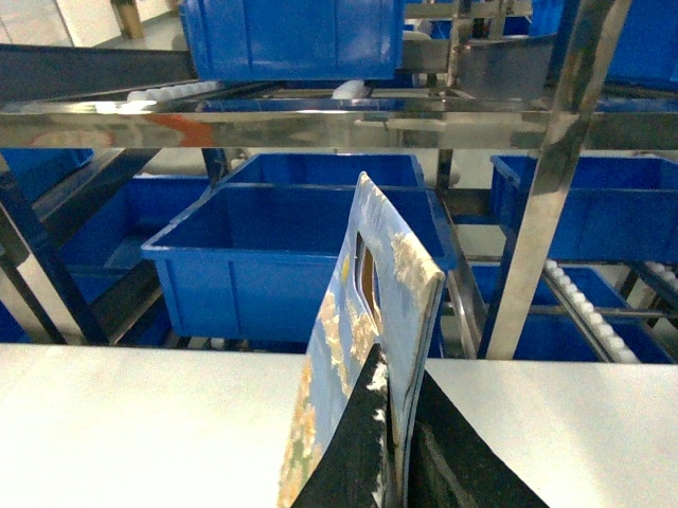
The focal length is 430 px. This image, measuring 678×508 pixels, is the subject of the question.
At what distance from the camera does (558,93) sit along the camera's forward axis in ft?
1.232

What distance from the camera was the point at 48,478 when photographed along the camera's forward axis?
489 mm

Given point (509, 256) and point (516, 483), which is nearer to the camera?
point (516, 483)

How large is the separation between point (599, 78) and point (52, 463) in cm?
71.3

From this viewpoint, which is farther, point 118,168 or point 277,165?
point 277,165

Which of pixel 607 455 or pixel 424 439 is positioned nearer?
pixel 424 439

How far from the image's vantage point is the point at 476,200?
1.275 m

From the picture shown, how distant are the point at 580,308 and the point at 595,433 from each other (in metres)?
0.340

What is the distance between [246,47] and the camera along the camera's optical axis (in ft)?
2.324

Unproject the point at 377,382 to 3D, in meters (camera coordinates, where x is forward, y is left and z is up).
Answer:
(0.078, -0.005, -0.022)

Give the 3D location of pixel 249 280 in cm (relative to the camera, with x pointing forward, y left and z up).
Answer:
(64.7, 15.5, -2.5)

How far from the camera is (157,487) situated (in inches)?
18.85

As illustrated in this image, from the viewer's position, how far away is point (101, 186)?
777 mm

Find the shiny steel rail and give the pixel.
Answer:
(319, 126)

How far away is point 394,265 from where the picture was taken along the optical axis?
0.314 feet

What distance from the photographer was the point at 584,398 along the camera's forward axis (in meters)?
0.555

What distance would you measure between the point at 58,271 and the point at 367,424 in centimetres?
68.6

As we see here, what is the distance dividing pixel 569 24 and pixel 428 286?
15.34 inches
